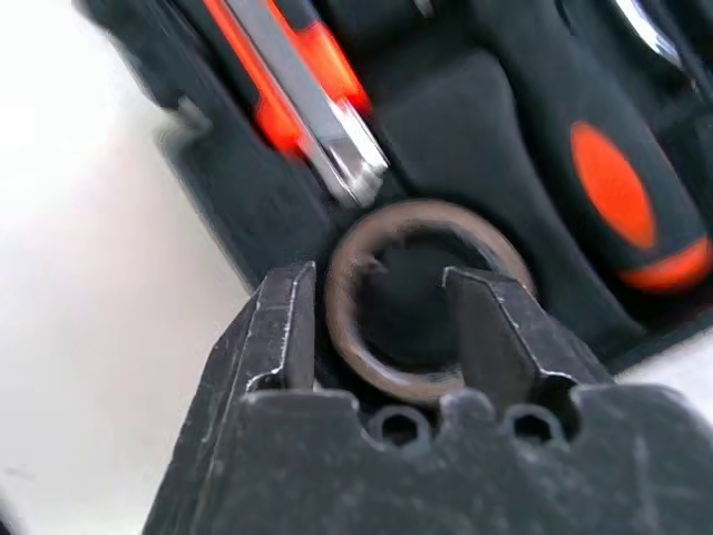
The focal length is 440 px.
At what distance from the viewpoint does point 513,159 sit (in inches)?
4.34

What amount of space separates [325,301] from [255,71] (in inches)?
2.41

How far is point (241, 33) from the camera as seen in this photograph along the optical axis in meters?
0.109

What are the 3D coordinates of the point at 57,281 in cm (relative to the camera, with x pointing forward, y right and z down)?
(12.8, -8.7, 0.5)

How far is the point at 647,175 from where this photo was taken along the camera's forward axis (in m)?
0.105

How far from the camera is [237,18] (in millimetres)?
108

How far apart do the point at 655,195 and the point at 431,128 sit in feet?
0.186

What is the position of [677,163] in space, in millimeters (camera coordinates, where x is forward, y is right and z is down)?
(110, 83, -26)

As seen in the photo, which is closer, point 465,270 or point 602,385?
point 602,385

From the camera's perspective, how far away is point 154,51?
0.362ft

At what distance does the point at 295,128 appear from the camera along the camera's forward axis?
0.111m

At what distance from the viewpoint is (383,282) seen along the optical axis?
118mm

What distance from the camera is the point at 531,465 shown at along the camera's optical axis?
0.047 meters

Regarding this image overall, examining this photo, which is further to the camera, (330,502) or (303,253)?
(303,253)

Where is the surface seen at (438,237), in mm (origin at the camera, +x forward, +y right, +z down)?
(116, 23, -7)

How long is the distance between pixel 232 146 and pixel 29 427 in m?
0.103

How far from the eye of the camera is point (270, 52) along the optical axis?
109 mm

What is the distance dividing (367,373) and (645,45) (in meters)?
0.110

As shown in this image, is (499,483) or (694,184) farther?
(694,184)
